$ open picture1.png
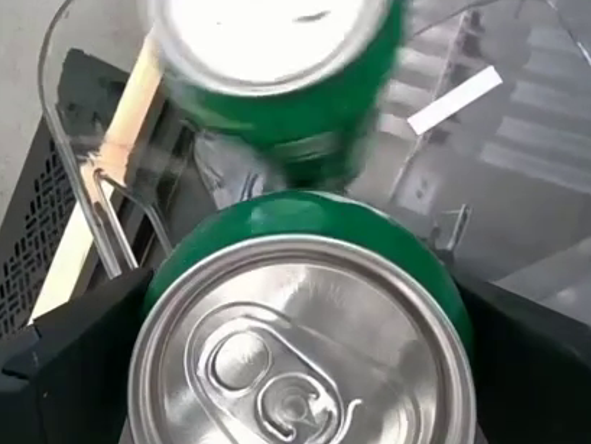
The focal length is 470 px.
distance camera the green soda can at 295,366 7.6 centimetres
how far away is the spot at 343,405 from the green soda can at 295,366 1.0 centimetres
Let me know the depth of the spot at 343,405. 7.6 centimetres
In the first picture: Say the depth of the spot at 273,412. 7.6 centimetres
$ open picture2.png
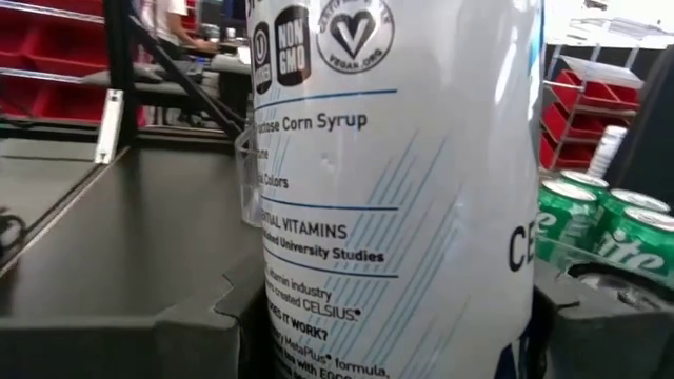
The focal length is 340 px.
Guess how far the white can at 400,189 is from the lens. 5.5 centimetres
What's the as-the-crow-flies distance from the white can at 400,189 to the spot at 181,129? 83.6 centimetres
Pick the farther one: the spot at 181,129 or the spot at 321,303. The spot at 181,129
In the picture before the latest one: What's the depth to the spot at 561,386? 7.2 centimetres
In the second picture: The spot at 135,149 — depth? 71.6 centimetres
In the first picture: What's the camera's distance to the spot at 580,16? 21.7 centimetres
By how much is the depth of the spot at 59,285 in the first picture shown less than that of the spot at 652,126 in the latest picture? 98.5 centimetres
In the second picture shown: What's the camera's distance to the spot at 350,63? 5.4 centimetres
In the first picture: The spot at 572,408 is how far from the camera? 7.0 centimetres
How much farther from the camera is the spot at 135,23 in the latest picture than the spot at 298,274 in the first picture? 52.8 centimetres
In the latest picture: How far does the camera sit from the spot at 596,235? 37.7 centimetres
